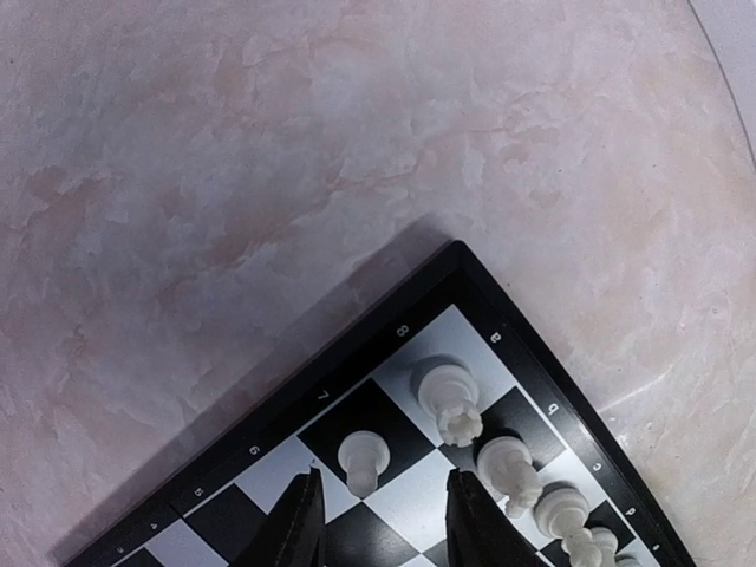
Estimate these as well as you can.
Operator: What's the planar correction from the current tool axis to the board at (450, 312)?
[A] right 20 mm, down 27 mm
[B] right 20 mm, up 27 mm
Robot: B
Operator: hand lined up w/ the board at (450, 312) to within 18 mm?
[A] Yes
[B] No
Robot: B
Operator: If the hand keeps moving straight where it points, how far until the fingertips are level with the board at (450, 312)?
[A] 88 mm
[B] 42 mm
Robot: B
